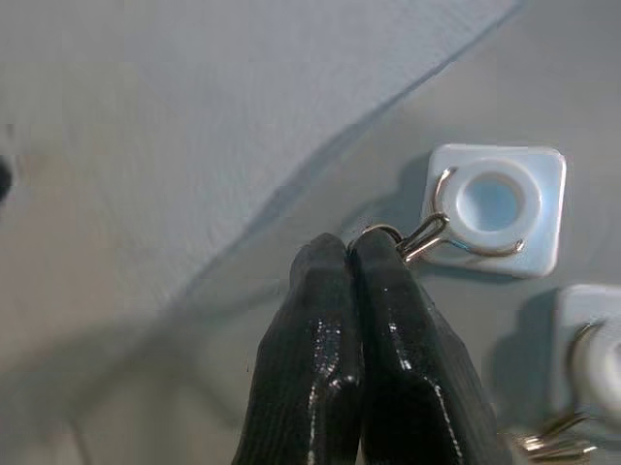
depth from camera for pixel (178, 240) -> around 18.8 centimeters
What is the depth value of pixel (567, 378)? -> around 11.2 centimeters
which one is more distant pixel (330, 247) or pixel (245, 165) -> pixel (245, 165)
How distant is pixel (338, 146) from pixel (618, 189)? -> around 9.7 centimeters
